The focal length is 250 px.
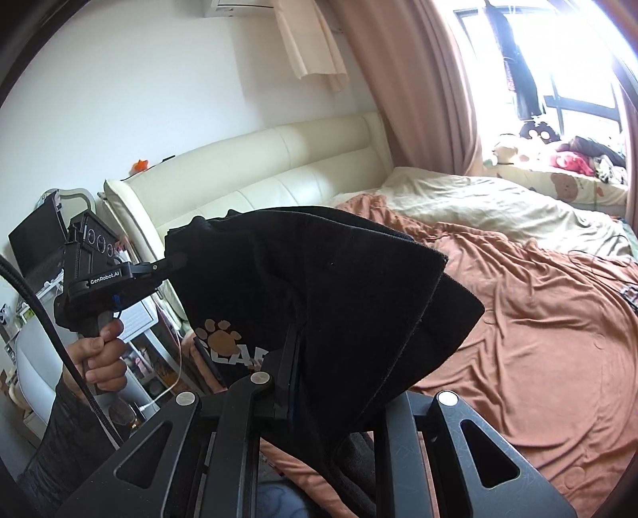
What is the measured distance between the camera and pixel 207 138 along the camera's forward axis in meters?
1.11

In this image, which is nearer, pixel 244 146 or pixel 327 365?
pixel 327 365

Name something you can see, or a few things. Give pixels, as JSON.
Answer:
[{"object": "black garment", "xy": [327, 287]}, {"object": "bed", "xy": [538, 318]}]

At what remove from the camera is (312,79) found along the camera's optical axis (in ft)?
4.57

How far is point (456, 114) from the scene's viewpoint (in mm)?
1060

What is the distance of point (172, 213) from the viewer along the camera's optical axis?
927 mm

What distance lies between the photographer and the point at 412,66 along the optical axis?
1.07 m

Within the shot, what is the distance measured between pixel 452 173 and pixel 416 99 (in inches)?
20.22

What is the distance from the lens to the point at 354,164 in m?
1.57

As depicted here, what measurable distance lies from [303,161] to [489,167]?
1113 millimetres

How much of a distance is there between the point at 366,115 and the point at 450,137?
64.7 cm

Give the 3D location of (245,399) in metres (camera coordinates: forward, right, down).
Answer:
(0.072, -0.023, 0.041)

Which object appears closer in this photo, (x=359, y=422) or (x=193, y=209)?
(x=359, y=422)

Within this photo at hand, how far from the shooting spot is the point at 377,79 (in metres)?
1.32

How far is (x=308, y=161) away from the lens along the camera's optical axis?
136.9 centimetres

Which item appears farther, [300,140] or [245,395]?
[300,140]

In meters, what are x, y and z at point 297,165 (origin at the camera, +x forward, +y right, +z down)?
(1.325, -0.113, -0.584)

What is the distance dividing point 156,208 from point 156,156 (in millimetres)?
349
